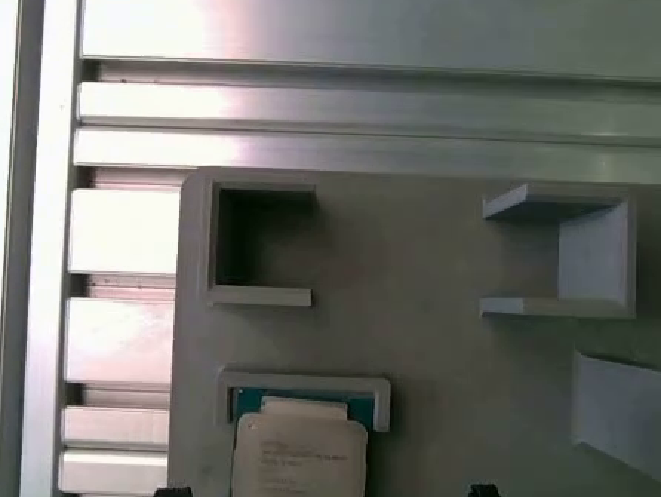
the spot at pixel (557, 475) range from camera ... 20.8 centimeters.
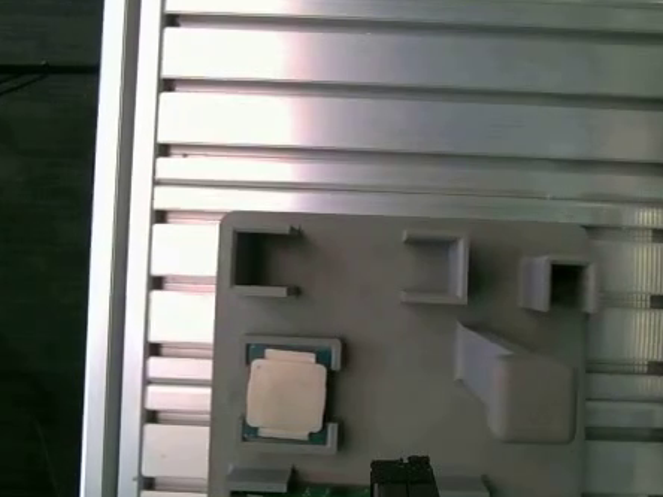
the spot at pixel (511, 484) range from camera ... 33.7 centimeters.
